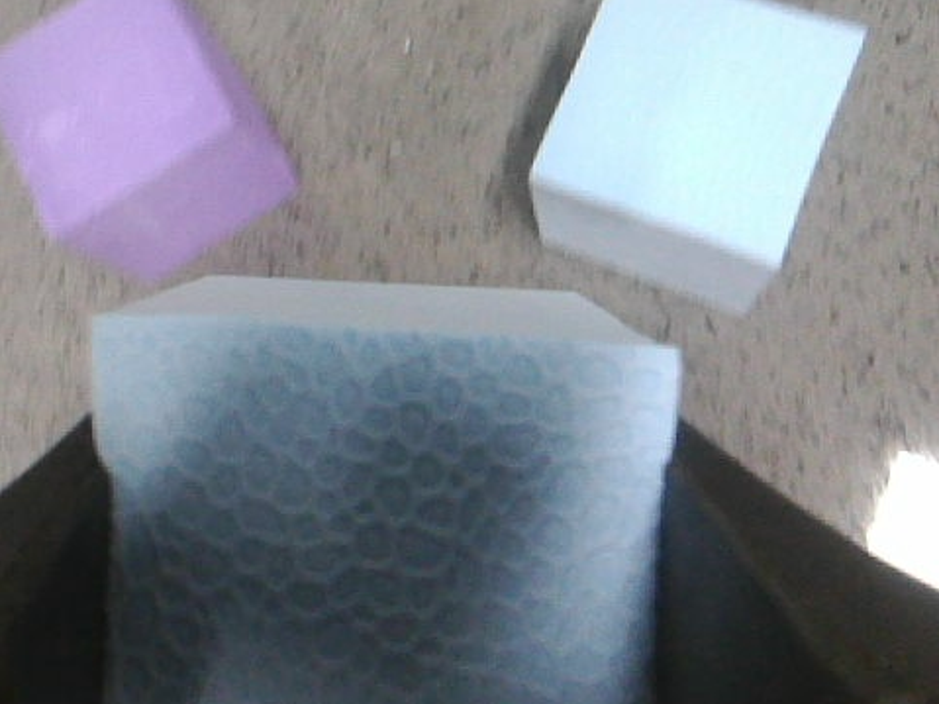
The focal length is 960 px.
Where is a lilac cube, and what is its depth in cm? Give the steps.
Position in the image: (149, 155)
Endpoints: (55, 14), (204, 247)
Apparent size = √((204 − 55)² + (247 − 14)²) = 277 px
True size ≈ 8.2 cm
Depth = focal length × true size / apparent size = 960 × 8.2 / 277 = 28.4 cm
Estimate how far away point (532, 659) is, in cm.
9.4
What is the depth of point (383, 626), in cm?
9.4
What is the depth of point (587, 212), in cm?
24.3
